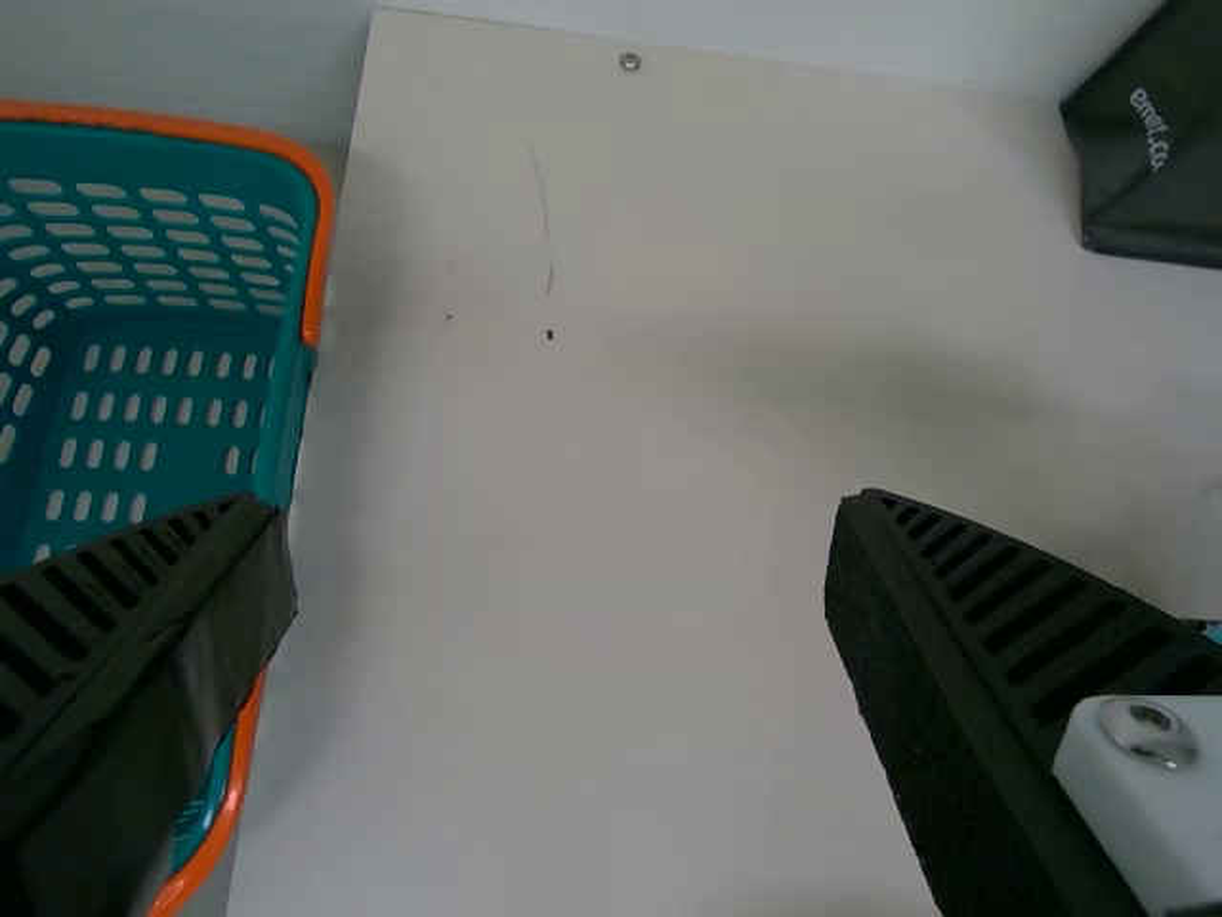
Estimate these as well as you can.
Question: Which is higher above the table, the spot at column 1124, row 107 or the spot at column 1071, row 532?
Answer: the spot at column 1124, row 107

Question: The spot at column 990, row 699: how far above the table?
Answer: 321 mm

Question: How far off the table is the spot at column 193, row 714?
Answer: 300 mm

